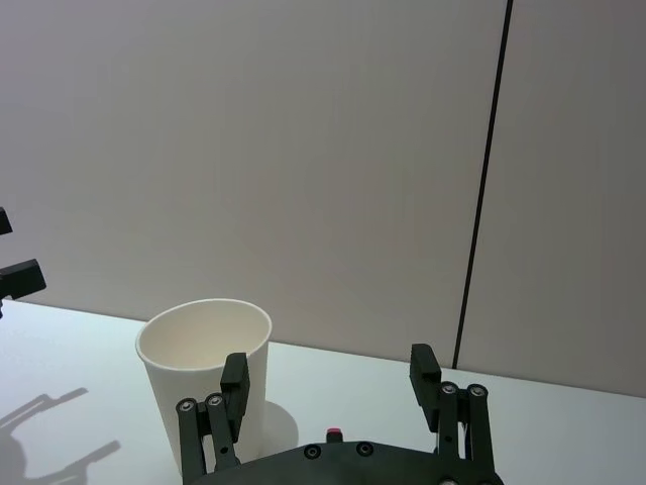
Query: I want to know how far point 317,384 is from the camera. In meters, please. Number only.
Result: 0.386
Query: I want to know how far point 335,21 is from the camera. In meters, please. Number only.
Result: 0.321
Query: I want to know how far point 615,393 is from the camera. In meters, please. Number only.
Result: 0.372
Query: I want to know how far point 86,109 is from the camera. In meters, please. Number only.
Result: 0.404
